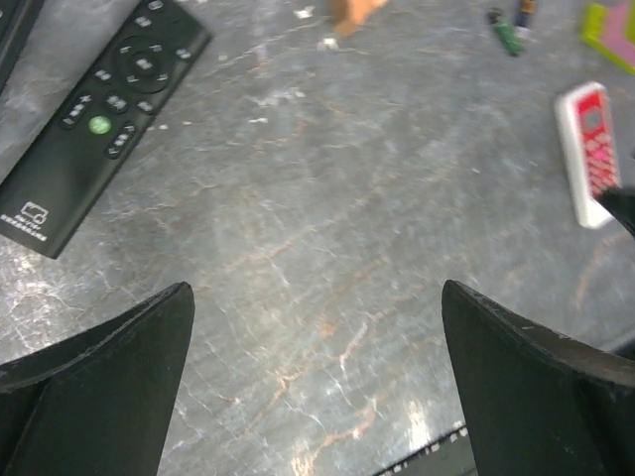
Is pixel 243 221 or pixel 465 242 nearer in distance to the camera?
pixel 243 221

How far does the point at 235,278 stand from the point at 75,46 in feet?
0.51

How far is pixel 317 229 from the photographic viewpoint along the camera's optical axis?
0.981 ft

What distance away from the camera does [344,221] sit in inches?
12.10

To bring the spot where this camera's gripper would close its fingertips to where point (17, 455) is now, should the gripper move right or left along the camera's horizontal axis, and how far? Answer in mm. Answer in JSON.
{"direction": "left", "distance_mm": 44}

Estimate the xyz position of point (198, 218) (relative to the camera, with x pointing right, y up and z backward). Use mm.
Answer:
(-72, 12, -263)

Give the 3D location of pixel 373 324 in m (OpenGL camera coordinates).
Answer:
(0.043, -0.067, -0.328)

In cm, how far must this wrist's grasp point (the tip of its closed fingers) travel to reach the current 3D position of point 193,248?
13.7

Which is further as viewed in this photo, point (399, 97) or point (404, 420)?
point (404, 420)

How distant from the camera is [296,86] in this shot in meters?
0.28

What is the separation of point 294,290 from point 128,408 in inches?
7.85

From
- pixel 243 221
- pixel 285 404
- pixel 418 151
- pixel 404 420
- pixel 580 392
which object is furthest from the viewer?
pixel 404 420

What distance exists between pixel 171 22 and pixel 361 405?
0.29m

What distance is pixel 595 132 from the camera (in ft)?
1.29

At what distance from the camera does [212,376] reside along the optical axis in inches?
10.91

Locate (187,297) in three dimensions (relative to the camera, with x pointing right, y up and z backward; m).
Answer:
(-0.043, -0.020, -0.141)

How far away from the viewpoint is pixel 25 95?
0.22 metres

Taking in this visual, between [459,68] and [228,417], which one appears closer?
[228,417]

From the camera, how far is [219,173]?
265 millimetres

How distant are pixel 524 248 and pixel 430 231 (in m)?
0.12

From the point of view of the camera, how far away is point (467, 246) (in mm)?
362

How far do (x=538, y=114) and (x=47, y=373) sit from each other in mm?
417

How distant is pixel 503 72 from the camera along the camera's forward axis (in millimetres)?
359

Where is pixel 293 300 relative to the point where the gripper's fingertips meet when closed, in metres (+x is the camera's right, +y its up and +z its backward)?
(-0.017, -0.024, -0.148)

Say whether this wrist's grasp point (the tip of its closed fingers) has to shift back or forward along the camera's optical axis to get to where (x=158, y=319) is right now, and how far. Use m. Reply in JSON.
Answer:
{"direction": "back", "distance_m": 0.033}

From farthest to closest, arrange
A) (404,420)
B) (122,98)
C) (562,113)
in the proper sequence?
(562,113) > (404,420) > (122,98)

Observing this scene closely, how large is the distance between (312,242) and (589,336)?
352mm
